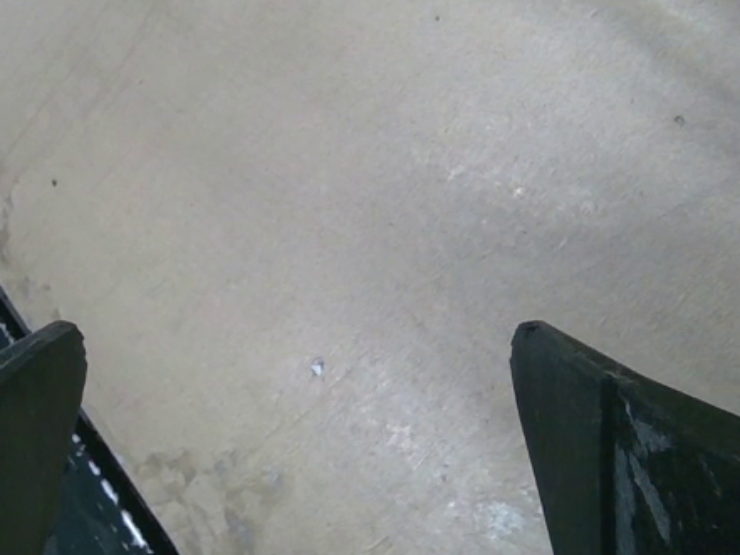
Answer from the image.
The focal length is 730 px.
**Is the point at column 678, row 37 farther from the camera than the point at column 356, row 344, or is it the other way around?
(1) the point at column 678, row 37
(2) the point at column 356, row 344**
2

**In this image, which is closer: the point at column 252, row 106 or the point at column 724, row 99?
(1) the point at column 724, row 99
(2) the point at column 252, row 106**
1

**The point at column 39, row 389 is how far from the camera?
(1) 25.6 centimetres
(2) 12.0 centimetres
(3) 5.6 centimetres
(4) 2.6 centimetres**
2

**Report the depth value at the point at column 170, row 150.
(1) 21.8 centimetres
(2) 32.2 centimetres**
2

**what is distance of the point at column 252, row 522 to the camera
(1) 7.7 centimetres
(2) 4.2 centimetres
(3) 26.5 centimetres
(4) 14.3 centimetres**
3

